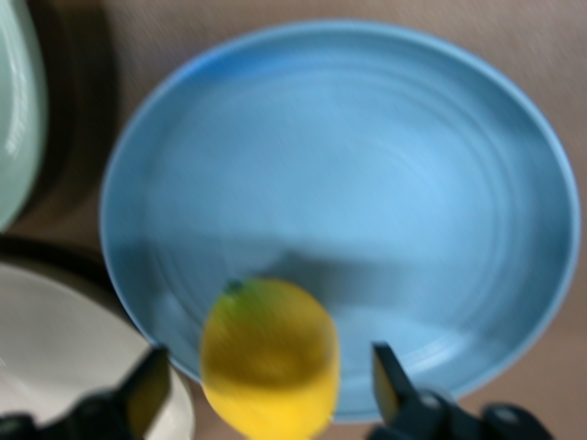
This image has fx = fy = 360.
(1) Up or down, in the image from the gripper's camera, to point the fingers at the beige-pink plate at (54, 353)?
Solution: down
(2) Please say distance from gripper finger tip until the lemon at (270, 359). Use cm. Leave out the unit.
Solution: 2
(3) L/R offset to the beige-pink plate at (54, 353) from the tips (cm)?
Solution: 15 to the left
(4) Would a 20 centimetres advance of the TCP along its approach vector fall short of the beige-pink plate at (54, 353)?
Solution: No
